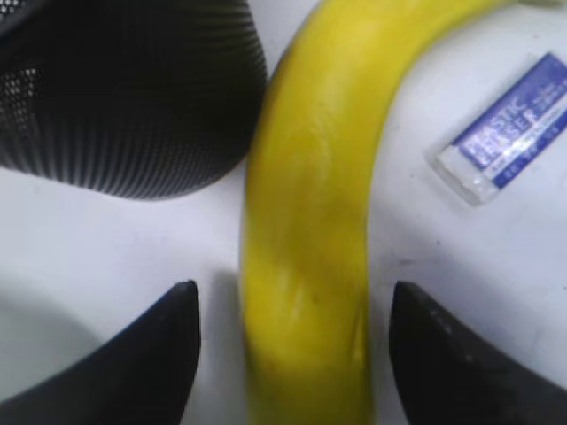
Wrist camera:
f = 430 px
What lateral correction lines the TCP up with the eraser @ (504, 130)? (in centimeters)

right: 6.3

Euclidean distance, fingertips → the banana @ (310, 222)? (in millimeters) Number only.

33

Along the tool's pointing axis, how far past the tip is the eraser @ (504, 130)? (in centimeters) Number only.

3.1

